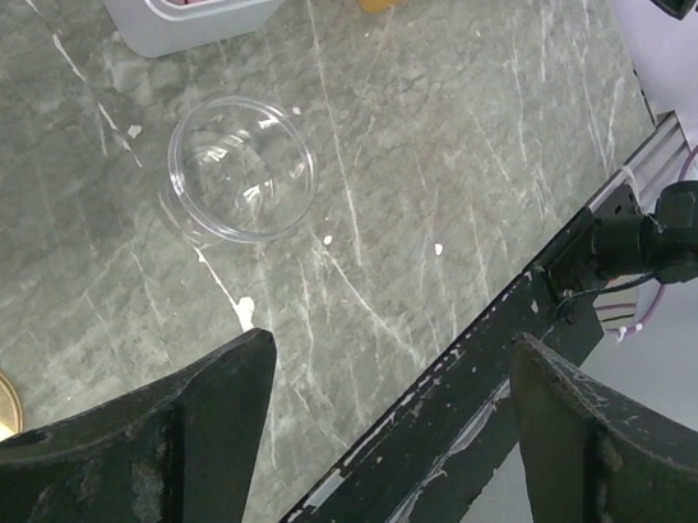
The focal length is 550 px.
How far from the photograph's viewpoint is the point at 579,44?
24.07 inches

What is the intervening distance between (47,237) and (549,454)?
0.296 m

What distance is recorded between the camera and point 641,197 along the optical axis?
0.651 metres

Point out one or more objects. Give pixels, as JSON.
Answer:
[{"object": "clear round cup", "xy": [243, 169]}]

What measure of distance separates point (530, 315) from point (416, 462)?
0.605ft

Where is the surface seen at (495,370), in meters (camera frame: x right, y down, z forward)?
(0.133, 0.098, 0.483)

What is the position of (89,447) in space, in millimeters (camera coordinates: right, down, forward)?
(-33, 24, 74)

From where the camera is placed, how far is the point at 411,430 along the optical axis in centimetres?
42.8

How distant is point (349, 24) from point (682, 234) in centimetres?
33.7

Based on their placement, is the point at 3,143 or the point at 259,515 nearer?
the point at 3,143

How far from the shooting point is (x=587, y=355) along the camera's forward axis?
557 millimetres

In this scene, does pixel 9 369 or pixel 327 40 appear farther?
pixel 327 40

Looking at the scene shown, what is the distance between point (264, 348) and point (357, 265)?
278 millimetres

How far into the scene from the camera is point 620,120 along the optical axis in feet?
2.117

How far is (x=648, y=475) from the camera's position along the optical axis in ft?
0.193

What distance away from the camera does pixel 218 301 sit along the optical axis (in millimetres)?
360

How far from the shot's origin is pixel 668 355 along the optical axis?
65.1 centimetres
